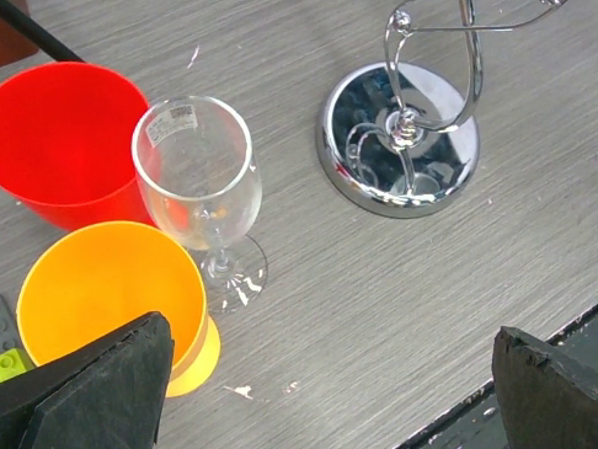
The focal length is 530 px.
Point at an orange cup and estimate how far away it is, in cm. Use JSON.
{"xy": [115, 272], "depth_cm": 28.6}
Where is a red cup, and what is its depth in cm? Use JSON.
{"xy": [55, 118], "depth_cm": 29.9}
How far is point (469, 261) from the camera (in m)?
0.462
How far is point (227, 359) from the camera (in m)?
0.409
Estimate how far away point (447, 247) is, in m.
0.462
